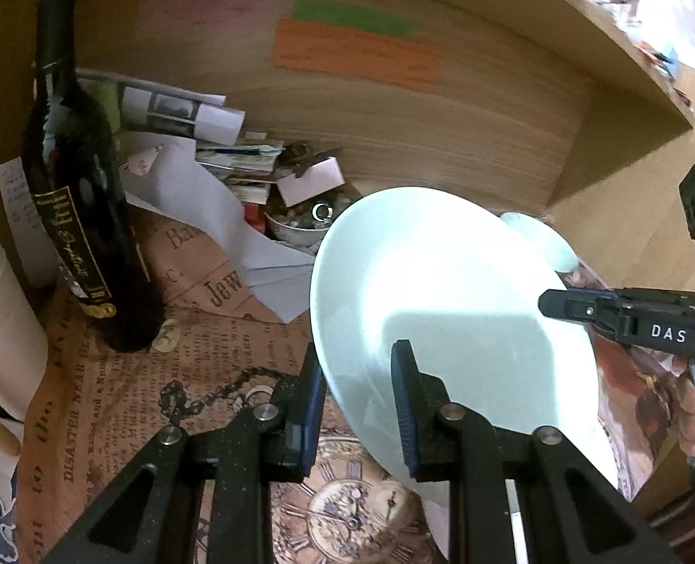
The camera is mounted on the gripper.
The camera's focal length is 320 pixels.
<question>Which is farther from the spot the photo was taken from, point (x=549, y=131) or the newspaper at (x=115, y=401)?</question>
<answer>Point (x=549, y=131).</answer>
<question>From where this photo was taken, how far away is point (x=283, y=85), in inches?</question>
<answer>About 12.9 in.</answer>
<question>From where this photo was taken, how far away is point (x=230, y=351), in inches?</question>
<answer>About 10.2 in.</answer>
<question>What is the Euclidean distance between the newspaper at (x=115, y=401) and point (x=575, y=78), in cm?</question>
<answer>About 73.6 cm.</answer>
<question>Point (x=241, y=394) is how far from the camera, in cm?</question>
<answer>About 22.5 cm.</answer>
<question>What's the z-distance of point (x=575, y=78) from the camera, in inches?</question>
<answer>About 14.0 in.</answer>
